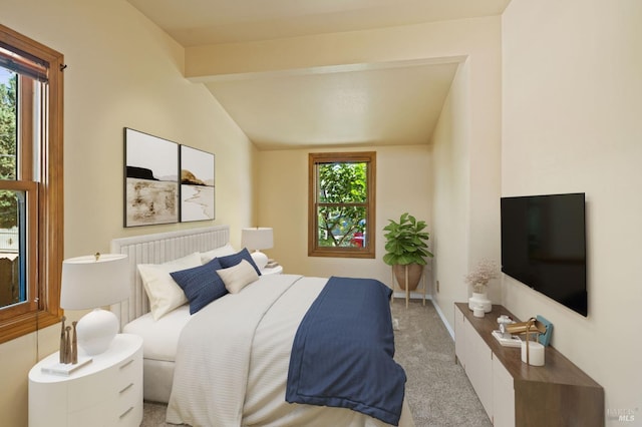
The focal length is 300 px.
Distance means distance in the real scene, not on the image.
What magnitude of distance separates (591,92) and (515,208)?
0.95 m

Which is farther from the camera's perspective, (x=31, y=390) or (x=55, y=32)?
(x=55, y=32)

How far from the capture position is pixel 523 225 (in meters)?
2.21

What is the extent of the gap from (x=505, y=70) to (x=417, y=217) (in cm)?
253

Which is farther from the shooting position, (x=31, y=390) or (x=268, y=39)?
(x=268, y=39)

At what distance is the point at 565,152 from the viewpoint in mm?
1786

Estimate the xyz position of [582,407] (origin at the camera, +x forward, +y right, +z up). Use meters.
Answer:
(1.51, 1.30, -0.97)

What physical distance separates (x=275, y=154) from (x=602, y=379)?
4681mm

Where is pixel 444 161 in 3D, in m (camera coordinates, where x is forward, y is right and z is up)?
(3.71, 1.52, 0.63)

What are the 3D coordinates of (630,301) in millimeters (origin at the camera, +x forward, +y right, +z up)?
(1342, 1369, -388)

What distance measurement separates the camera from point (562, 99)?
71.1 inches

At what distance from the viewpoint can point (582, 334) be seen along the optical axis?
5.44 feet

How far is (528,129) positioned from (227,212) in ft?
11.1

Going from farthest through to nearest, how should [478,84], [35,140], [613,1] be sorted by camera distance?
[478,84] > [35,140] > [613,1]

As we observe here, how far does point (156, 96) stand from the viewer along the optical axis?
2830 mm

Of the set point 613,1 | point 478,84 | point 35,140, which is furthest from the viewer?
point 478,84

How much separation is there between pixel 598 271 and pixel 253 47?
129 inches

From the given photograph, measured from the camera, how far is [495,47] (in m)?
2.64

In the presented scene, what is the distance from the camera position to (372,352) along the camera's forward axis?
171 cm

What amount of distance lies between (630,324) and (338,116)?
3482 mm

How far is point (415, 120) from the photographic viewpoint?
4.11 meters

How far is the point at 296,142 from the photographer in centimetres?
489

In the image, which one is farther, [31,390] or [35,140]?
[35,140]
